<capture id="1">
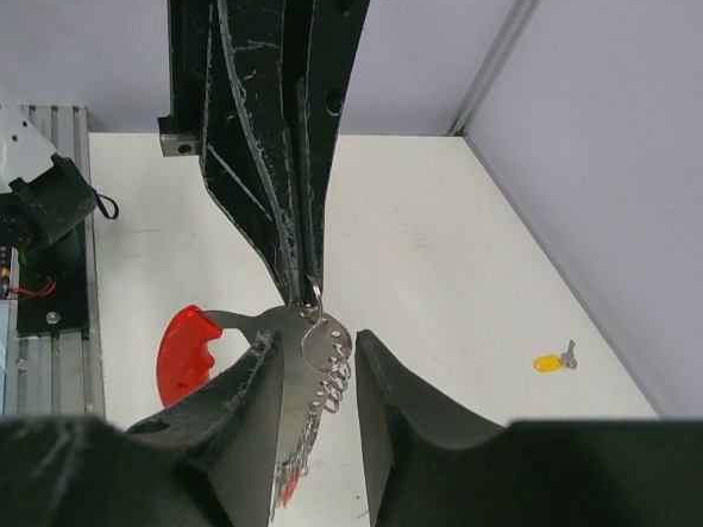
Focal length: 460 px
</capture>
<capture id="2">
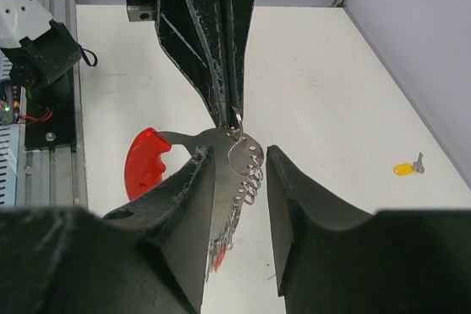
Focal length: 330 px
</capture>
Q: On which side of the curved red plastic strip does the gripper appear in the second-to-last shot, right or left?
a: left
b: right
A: b: right
